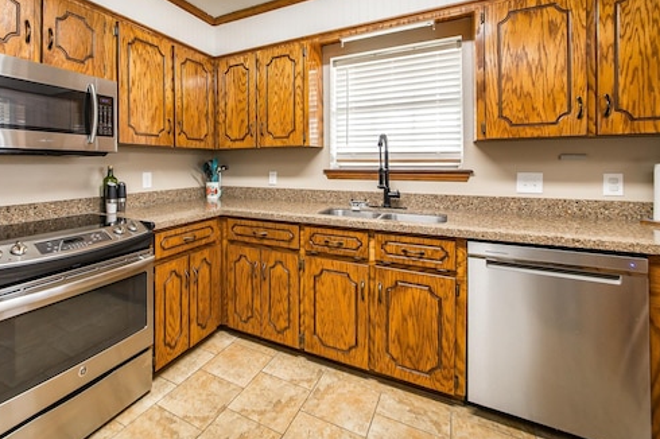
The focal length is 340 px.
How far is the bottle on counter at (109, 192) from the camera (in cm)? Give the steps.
Edges: (108, 165), (108, 211)
Physical size: about 30.0 cm
Size in the image = 211 - 165 = 46 px
Depth = focal length * physical size / size in the image = 340 * 30.0 / 46 = 221.7 cm
